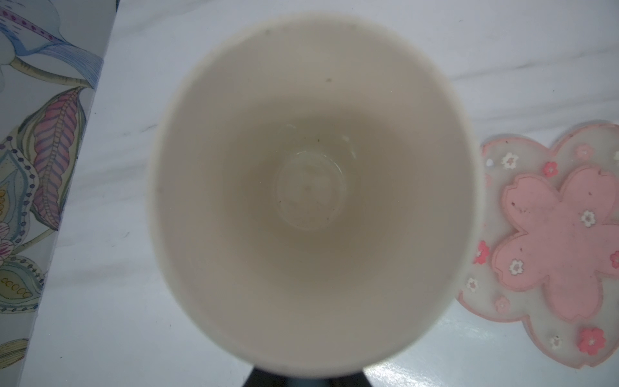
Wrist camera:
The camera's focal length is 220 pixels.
Could you estimate how far the surface at (137, 355) is from the camera? (in cm)
16.7 centimetres
Please verify whether the lens is less than 10 centimetres from the surface at (80, 367). Return a boolean.
false
Estimate the true distance between the surface at (152, 40) and the surface at (111, 310). (in cm)
20.0 centimetres
The surface at (116, 112) is how far from the camera? (in cm)
17.1 centimetres
